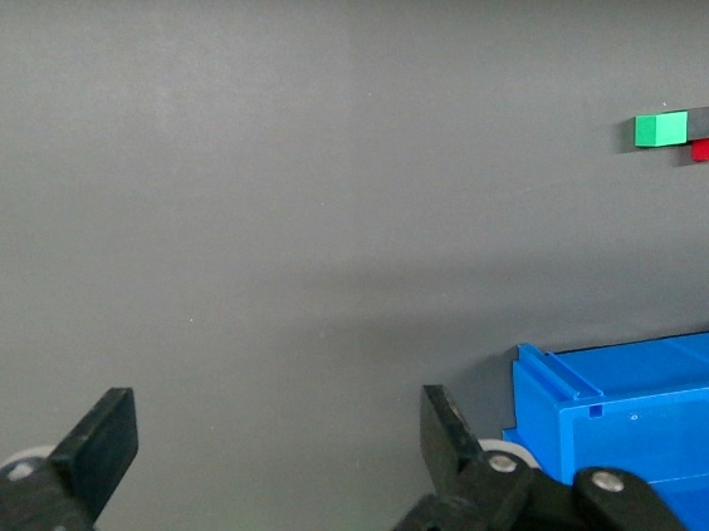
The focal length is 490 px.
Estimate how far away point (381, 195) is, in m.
0.575
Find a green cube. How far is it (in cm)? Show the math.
Pixel: (656, 129)
Edge pixels: (659, 114), (663, 146)
Span in the image = √((663 - 659)² + (146 - 114)²) = 32 px
Actual span ≈ 3.5 cm
Depth = focal length × actual span / span in the image = 490 × 3.5 / 32 = 53.6 cm
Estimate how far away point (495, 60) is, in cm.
55.4
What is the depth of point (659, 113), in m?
0.568
